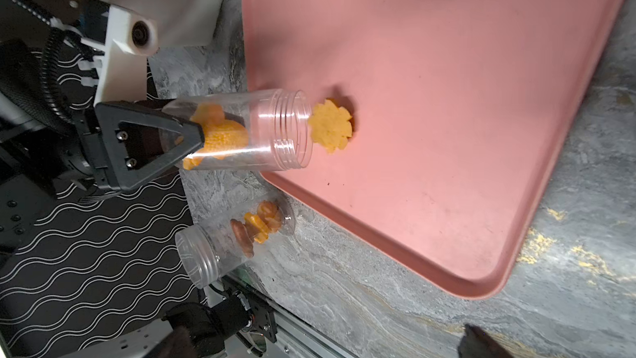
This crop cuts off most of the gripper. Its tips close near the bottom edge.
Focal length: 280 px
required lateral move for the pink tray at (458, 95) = right
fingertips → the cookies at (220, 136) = 18.6 centimetres
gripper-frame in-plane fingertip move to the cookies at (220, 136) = 9.2 centimetres left, 2.1 centimetres up
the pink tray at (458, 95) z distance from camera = 18.0 centimetres
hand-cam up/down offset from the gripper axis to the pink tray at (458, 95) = 5.8 centimetres up
